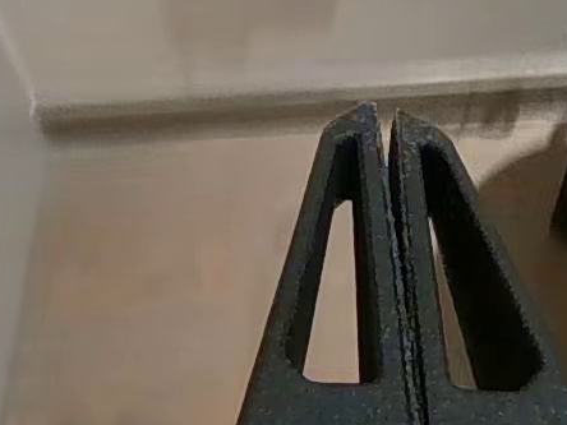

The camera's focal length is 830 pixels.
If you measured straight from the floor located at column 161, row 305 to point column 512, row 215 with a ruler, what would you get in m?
0.416 m

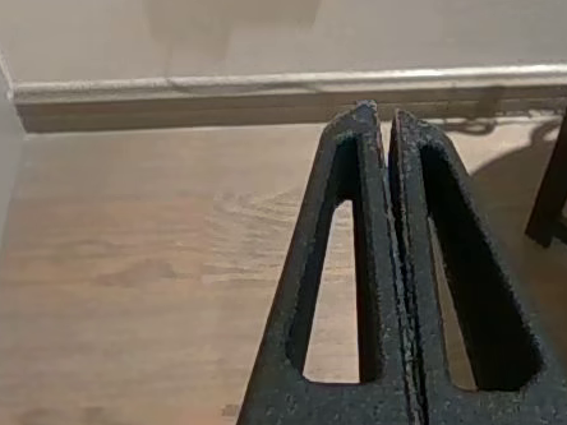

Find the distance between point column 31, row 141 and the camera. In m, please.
1.051 m

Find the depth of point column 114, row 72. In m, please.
0.992 m

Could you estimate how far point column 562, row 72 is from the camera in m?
0.991 m

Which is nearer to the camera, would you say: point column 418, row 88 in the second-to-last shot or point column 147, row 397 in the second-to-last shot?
point column 147, row 397 in the second-to-last shot

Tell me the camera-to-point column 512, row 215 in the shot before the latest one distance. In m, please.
0.957 m

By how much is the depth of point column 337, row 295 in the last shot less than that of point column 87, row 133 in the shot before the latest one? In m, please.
0.139 m

